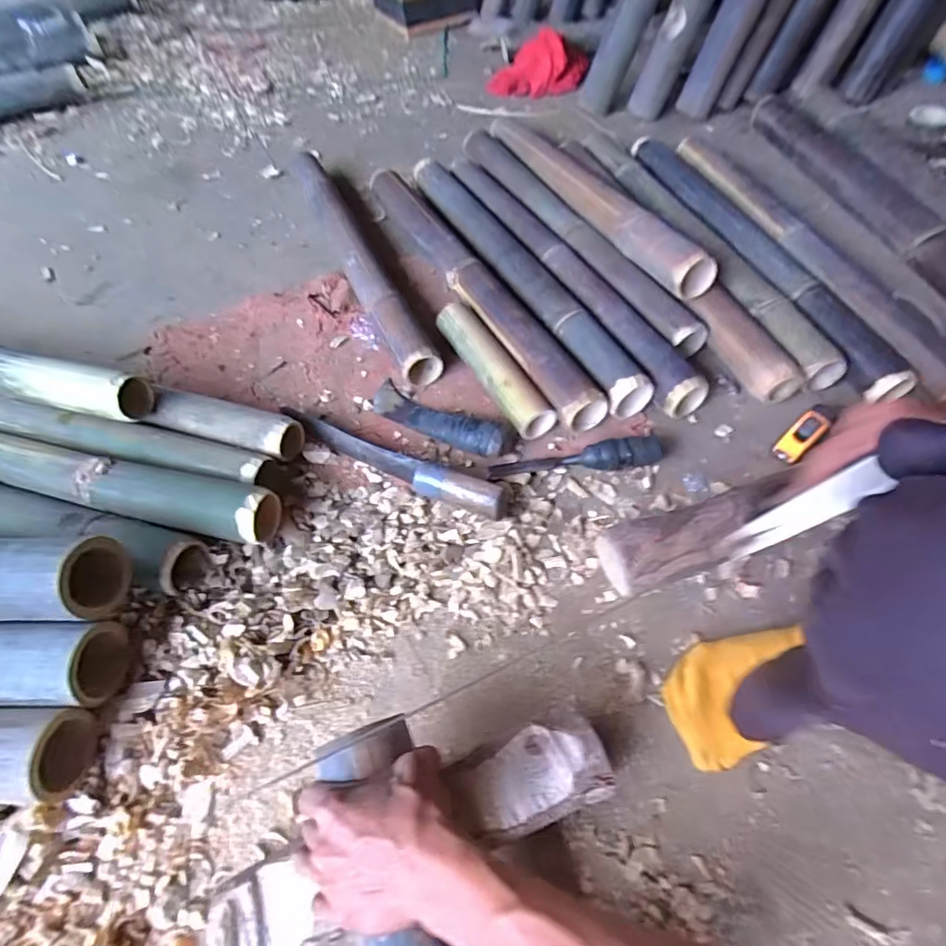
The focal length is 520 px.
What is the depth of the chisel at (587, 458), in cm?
61.0
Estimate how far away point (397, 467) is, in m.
0.60
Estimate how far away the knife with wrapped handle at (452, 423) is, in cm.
66.0
